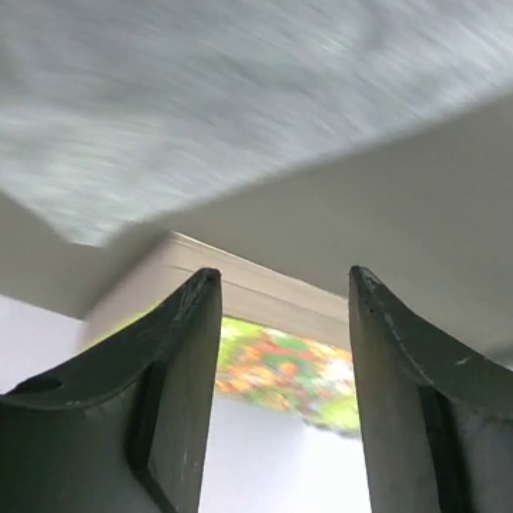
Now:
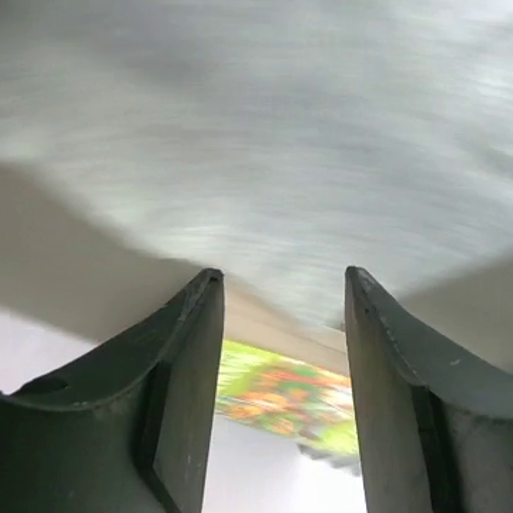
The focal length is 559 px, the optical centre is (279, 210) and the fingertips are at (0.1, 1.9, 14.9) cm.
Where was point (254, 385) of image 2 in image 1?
[243, 359]
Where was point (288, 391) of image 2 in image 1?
[281, 365]
